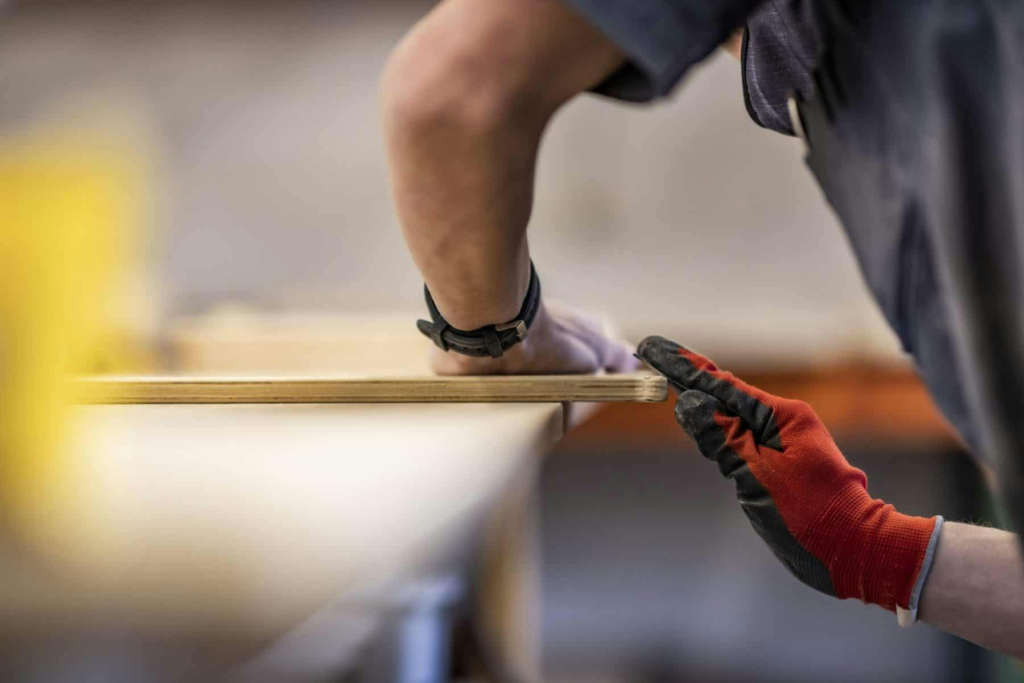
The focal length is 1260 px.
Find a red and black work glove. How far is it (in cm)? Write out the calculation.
Position in the image: (799, 487)
Edge pixels: (645, 339), (916, 599)
Size in the image = √((916 − 645)² + (599 − 339)²) = 376 px
True size ≈ 22.1 cm
Depth = focal length × true size / size in the image = 1260 × 22.1 / 376 = 74.1 cm
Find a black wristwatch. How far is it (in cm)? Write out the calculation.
Position in the image: (487, 332)
Edge pixels: (430, 338), (536, 314)
Size in the image = √((536 − 430)² + (338 − 314)²) = 109 px
True size ≈ 6.2 cm
Depth = focal length × true size / size in the image = 1260 × 6.2 / 109 = 71.7 cm
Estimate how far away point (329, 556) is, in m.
0.55
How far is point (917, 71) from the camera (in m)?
0.57
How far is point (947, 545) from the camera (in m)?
0.75
